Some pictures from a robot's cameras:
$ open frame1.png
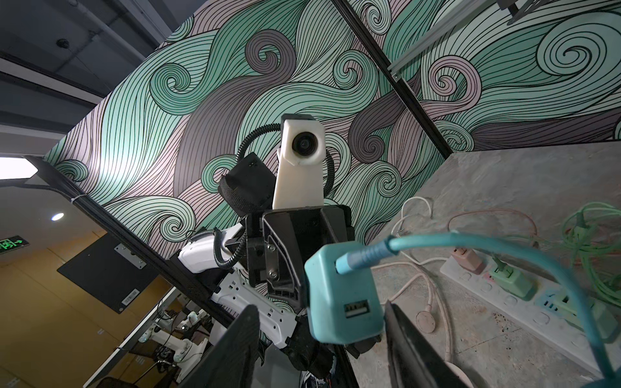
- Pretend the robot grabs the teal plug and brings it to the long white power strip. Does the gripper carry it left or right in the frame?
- right
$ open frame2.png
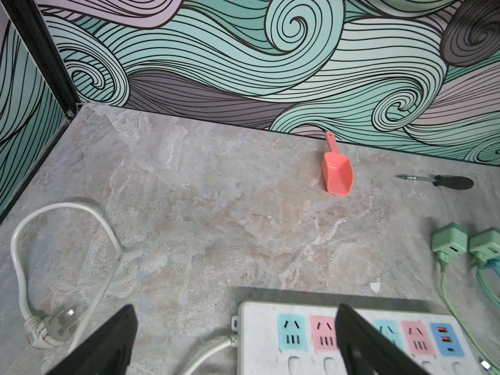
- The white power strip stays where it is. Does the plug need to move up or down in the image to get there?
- down
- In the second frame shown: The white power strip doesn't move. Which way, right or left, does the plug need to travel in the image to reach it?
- left
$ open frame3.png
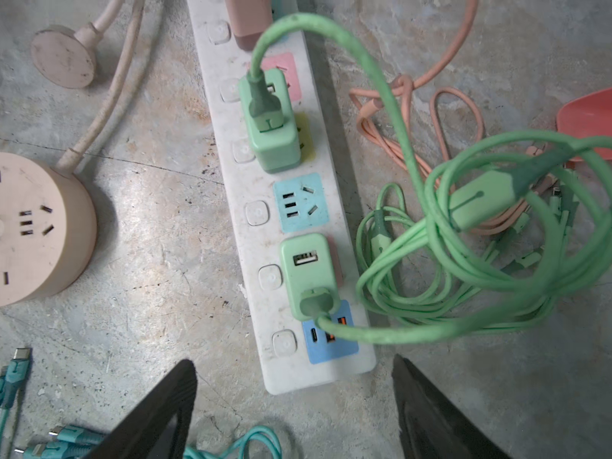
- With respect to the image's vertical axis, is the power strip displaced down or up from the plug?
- down
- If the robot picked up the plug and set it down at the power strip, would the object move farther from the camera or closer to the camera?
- farther
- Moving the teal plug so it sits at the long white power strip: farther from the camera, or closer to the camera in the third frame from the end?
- farther
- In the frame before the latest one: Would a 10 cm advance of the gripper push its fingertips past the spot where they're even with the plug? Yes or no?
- no
